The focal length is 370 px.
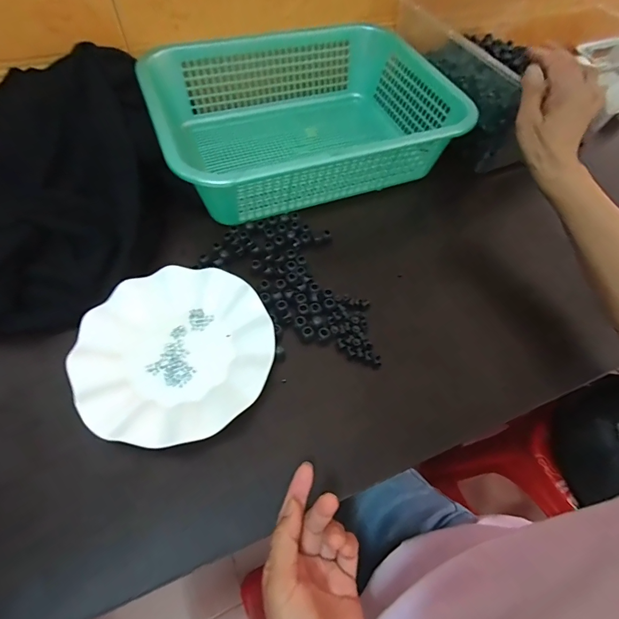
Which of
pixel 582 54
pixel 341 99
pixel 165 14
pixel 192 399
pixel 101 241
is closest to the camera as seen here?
pixel 192 399

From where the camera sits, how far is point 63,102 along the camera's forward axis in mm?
401

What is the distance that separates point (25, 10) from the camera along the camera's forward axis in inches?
17.23

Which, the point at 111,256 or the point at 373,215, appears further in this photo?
the point at 373,215

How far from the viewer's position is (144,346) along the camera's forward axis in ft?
1.219

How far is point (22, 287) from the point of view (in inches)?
14.29

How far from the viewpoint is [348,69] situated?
1.993 ft

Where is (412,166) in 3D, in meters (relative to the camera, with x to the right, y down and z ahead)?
(0.137, -0.190, 0.491)

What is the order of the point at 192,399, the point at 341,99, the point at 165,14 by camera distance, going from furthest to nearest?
the point at 341,99 → the point at 165,14 → the point at 192,399

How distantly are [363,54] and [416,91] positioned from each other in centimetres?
12.3

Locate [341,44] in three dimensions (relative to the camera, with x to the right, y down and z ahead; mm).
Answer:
(50, -412, 574)

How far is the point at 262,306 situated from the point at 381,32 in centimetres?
48.4

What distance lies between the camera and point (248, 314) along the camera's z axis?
393mm

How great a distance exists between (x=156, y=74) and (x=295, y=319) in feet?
1.252

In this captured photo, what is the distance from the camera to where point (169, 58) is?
0.503 m

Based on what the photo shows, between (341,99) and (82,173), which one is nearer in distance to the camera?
(82,173)

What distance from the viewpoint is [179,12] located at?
48.9 cm

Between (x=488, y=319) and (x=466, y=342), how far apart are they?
1.98 inches

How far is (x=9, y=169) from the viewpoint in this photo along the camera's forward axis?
370mm

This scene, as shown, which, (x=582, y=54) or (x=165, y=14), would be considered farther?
(x=582, y=54)

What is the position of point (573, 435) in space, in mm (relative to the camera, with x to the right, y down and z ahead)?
(467, 223, 652)

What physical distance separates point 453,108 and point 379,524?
53.4 centimetres

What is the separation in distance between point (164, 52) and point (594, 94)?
526 mm
